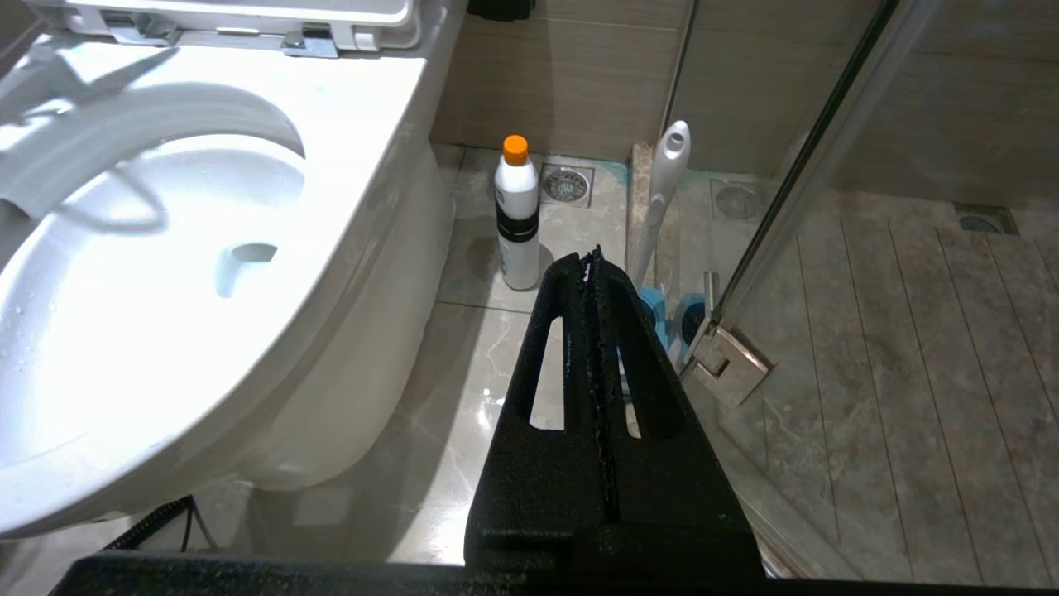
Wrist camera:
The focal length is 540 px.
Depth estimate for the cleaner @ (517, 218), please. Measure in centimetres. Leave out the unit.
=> 74.9
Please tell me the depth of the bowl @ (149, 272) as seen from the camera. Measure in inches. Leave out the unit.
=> 23.4
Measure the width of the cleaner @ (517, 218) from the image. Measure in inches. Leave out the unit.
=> 2.4
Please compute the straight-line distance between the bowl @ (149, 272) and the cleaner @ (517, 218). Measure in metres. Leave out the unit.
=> 0.444
